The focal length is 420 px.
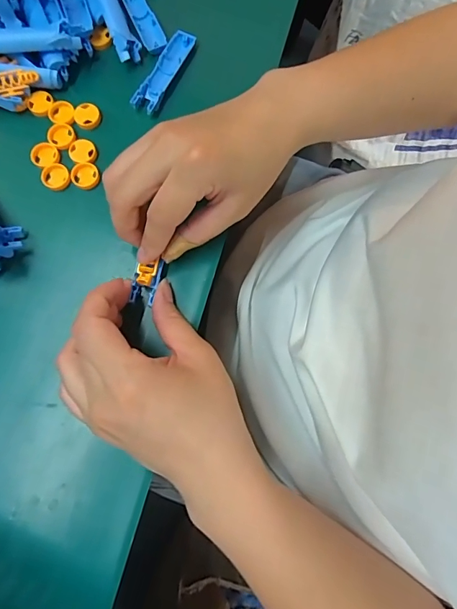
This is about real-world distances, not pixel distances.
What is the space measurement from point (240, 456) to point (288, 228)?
0.210 metres

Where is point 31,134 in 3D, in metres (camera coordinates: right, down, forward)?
(-0.159, -0.141, 0.313)

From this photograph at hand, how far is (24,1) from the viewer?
28.5 cm

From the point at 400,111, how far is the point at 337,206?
0.103m

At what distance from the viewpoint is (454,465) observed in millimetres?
217

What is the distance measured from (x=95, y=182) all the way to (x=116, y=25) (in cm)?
12.7

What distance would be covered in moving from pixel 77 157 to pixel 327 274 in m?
0.211

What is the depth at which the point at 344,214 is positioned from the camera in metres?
0.362

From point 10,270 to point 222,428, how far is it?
18.3 centimetres

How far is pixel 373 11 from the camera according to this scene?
1.598ft

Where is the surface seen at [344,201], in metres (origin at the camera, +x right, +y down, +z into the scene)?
(0.106, -0.100, 0.374)

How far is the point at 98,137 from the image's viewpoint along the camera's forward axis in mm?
323

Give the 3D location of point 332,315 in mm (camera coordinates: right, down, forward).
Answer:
(76, 2, 313)

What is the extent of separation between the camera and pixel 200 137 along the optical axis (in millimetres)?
218

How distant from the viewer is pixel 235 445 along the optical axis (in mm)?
249

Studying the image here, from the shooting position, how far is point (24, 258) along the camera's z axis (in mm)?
293

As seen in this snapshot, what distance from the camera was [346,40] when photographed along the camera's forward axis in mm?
545
